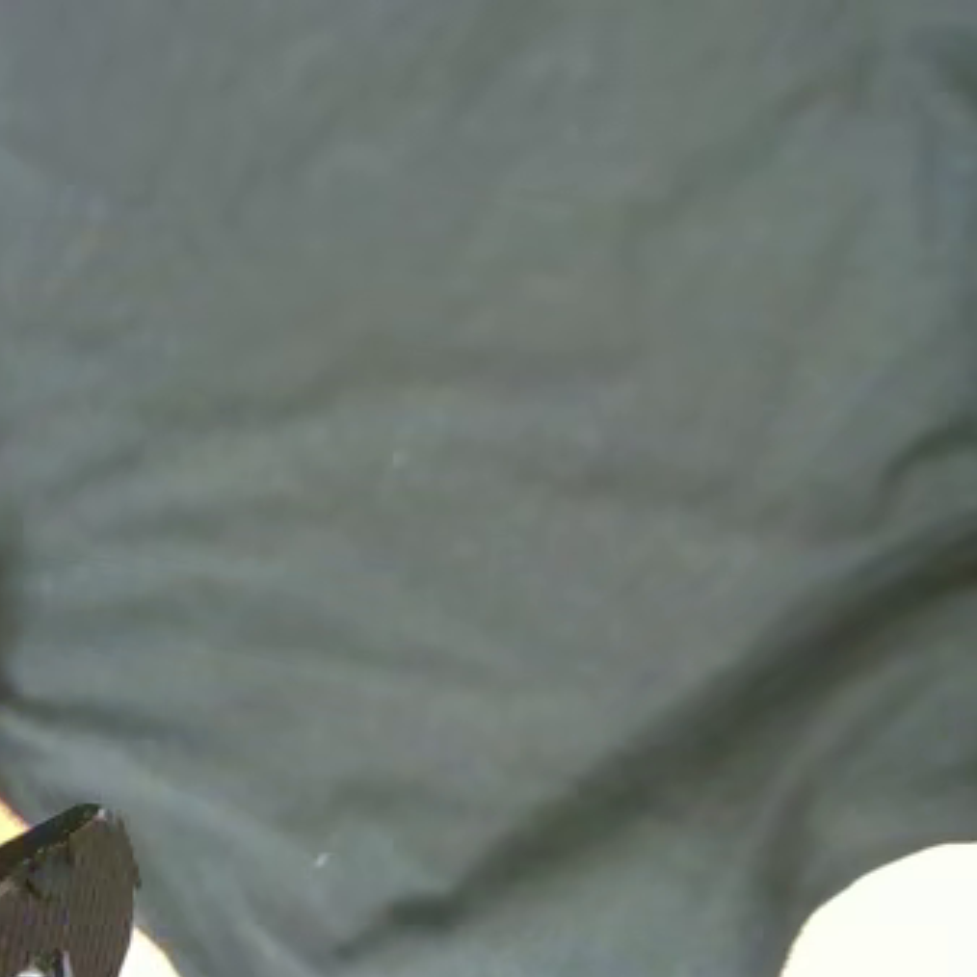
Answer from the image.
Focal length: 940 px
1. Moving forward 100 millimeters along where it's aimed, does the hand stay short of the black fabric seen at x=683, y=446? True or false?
True
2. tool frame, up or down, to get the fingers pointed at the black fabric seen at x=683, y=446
Shift down.
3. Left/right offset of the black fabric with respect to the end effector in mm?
Roughly 34 millimeters to the right.
